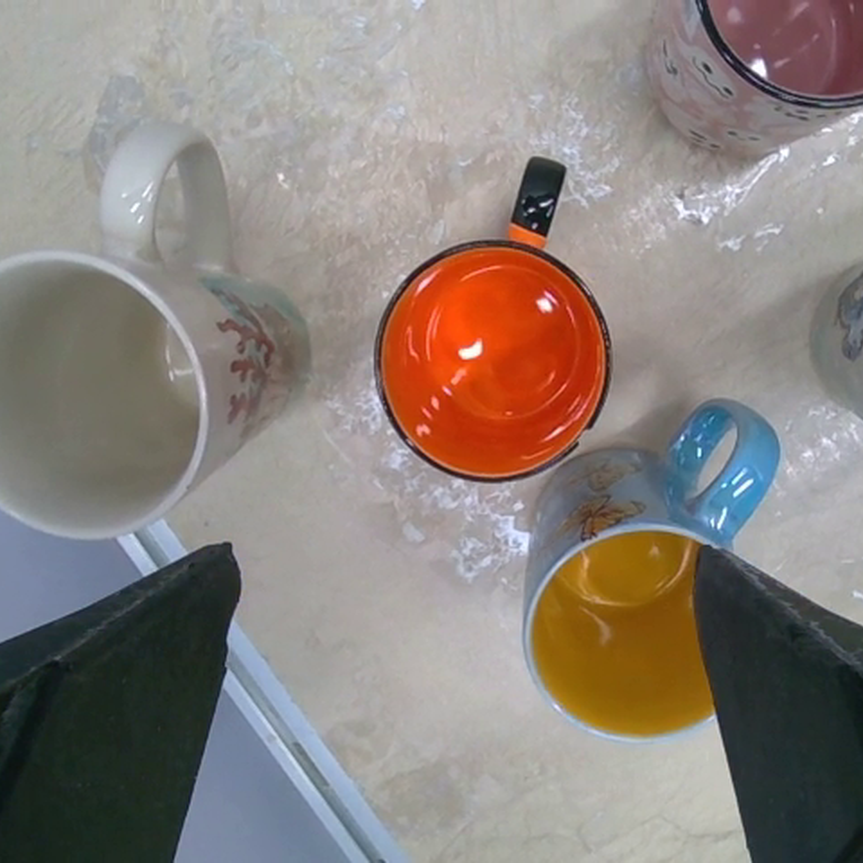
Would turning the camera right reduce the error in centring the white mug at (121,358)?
No.
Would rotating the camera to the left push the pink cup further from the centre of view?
Yes.
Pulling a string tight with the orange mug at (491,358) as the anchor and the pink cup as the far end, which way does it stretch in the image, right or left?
Right.
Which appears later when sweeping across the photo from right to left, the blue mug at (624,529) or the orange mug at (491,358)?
The orange mug.
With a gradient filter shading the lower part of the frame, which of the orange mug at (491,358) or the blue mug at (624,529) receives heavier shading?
The blue mug.
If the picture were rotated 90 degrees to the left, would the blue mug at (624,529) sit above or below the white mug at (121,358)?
Above.
